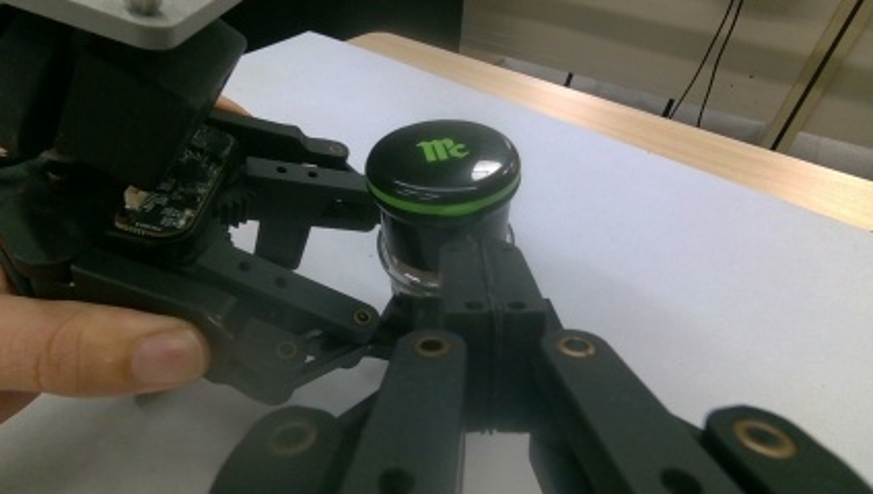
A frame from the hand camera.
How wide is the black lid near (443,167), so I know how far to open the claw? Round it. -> 0.04 m
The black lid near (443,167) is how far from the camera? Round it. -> 0.11 m or so.
